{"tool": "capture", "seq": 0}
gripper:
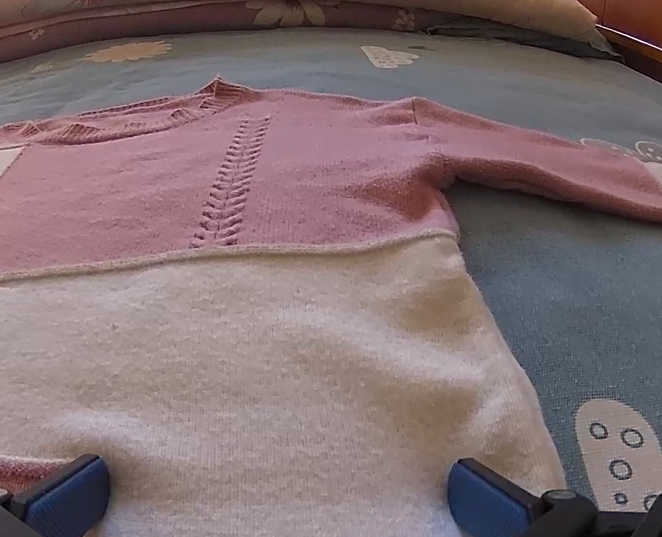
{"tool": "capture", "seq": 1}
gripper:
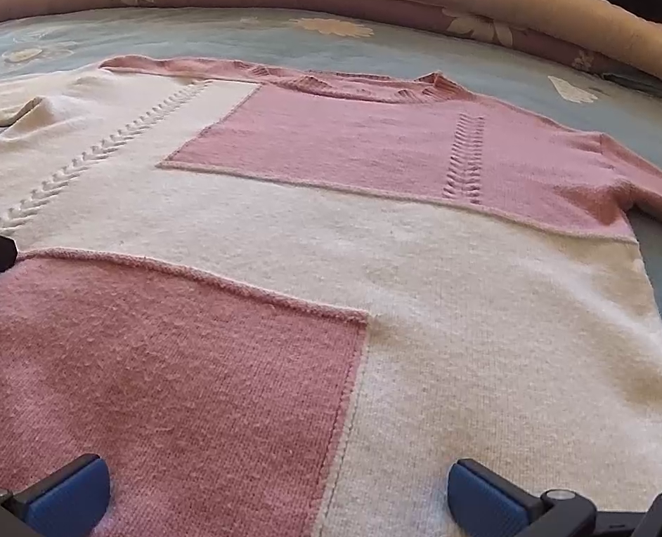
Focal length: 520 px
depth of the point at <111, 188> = 27.3 cm
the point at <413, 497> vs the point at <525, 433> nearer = the point at <413, 497>
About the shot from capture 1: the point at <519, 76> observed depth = 65.6 cm
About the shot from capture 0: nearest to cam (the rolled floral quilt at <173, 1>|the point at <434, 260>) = the point at <434, 260>
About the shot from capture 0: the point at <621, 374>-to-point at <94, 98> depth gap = 30.7 cm
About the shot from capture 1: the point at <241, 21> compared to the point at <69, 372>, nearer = the point at <69, 372>
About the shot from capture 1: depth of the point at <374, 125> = 38.3 cm
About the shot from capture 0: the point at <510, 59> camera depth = 69.6 cm
